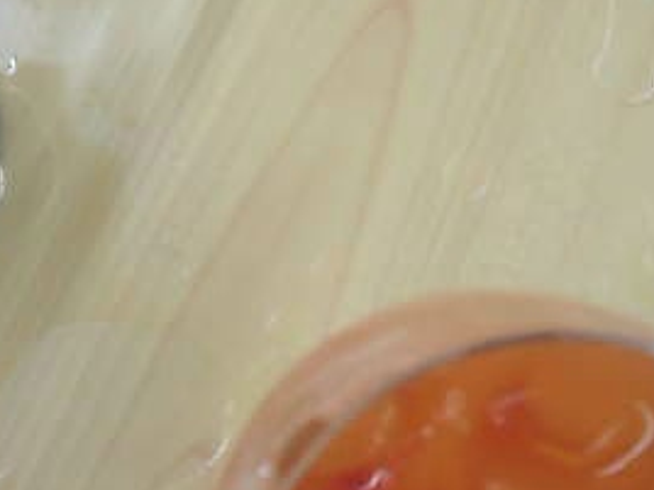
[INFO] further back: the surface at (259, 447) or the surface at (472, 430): The surface at (259, 447).
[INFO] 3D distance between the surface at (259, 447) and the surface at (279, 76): 4.1 in.
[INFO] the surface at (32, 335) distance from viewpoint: 12.0 in.
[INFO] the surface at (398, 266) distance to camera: 12.1 in.
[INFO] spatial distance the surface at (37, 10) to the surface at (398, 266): 4.9 in.
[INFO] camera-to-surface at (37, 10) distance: 12.4 in.
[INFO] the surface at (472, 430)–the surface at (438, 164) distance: 7.1 in.
